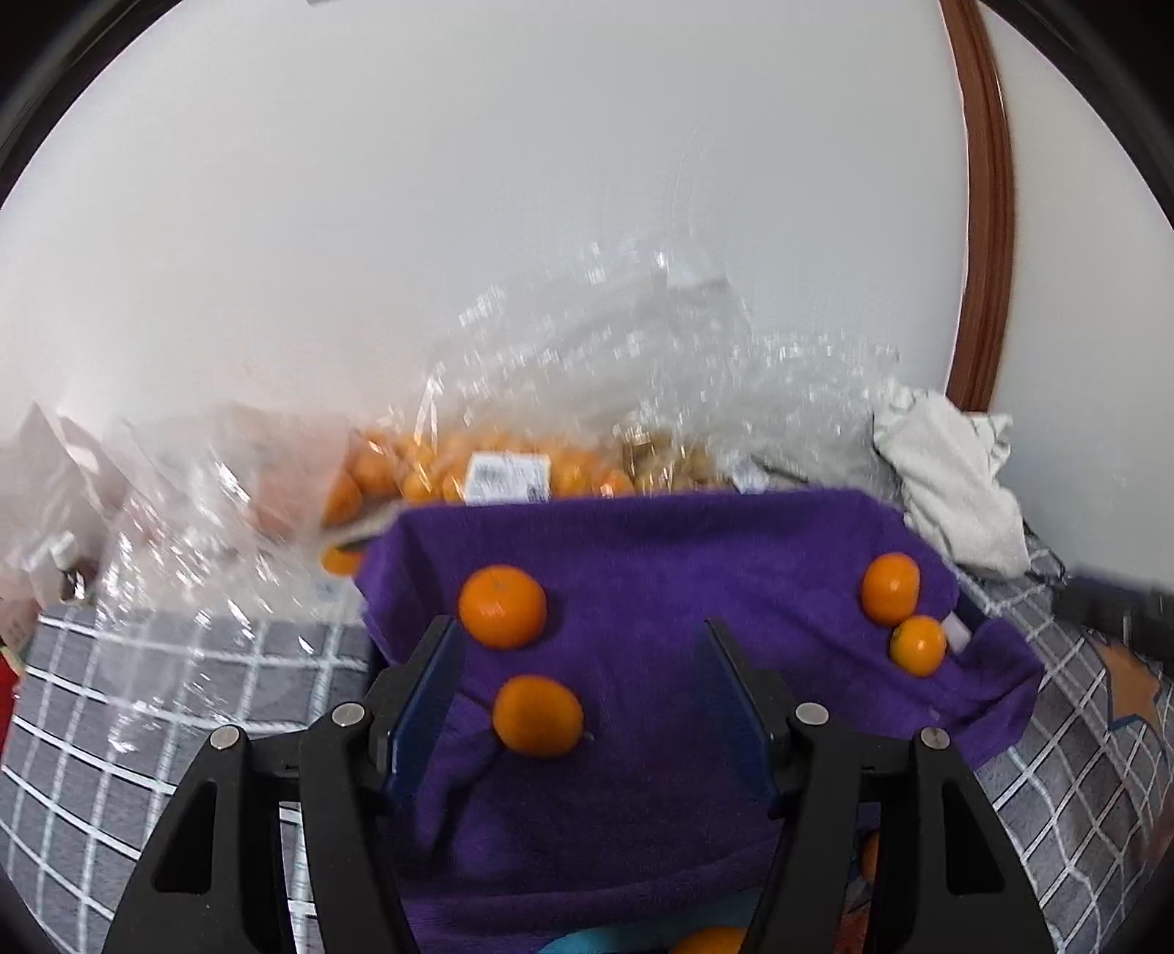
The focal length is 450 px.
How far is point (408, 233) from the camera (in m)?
0.297
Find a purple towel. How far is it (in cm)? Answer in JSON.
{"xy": [511, 853], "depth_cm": 12.1}
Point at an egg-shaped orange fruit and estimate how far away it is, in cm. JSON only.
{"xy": [536, 710], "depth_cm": 15.0}
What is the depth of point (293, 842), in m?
0.106
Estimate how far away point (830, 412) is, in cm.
38.2
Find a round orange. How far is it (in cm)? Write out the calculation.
Location: (503, 601)
Edge pixels: (458, 607), (547, 607)
Span in the image = 547 - 458 = 89 px
Physical span ≈ 4.1 cm
Depth = focal length · physical span / span in the image = 450 · 4.1 / 89 = 20.7 cm
